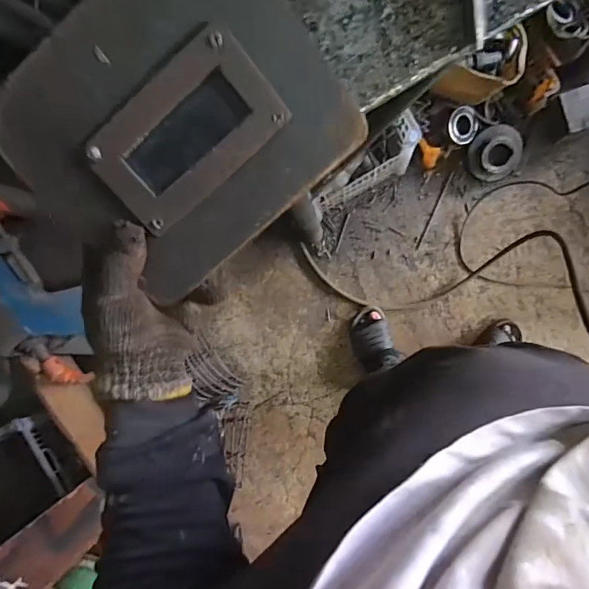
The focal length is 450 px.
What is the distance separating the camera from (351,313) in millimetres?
1264

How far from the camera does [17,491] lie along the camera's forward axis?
127.2cm

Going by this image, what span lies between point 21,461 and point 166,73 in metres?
1.341

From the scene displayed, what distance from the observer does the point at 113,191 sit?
332mm

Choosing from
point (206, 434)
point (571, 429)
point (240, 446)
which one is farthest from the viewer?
point (240, 446)

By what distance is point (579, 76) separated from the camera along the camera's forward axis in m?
1.094

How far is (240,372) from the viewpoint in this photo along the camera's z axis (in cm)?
131.4

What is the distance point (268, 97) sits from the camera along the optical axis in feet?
1.051

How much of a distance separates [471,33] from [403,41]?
0.053m

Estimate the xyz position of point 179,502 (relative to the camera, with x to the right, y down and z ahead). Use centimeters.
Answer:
(-8.8, 15.9, 33.8)

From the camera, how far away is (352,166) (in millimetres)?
1086

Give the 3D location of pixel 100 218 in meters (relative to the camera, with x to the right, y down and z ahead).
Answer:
(-0.139, -0.054, 0.328)

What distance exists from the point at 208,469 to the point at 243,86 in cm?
29.6

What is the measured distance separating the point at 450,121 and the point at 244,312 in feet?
2.438

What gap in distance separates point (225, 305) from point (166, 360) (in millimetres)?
949

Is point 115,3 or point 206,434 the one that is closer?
point 115,3

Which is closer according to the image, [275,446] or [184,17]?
[184,17]

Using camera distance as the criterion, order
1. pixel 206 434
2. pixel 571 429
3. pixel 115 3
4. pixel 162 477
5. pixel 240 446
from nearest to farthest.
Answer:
pixel 571 429 < pixel 115 3 < pixel 162 477 < pixel 206 434 < pixel 240 446

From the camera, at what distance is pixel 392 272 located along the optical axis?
1.248 m

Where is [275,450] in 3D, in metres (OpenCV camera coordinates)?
(-0.054, 0.452, 1.282)

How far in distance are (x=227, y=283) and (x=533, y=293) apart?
2.762 ft

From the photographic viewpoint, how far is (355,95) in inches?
14.85

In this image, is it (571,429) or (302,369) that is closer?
(571,429)
